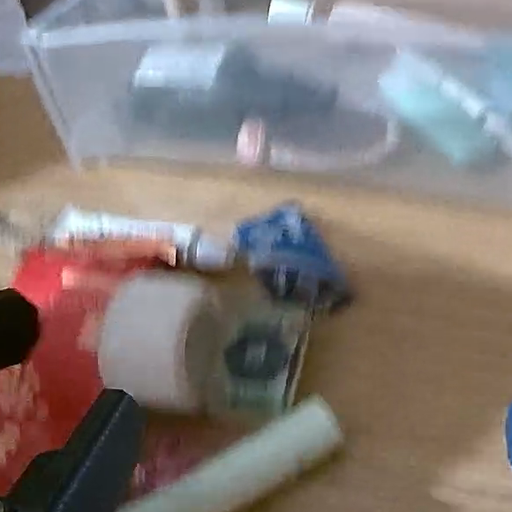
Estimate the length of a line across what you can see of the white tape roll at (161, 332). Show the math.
Physical span ≈ 3.4 cm
Edge pixels: (102, 322), (218, 354)
Span in pixels = √((218 - 102)² + (354 - 322)²) = 120 px
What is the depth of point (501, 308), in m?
0.18
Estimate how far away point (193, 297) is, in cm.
14.6
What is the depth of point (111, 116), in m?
0.23
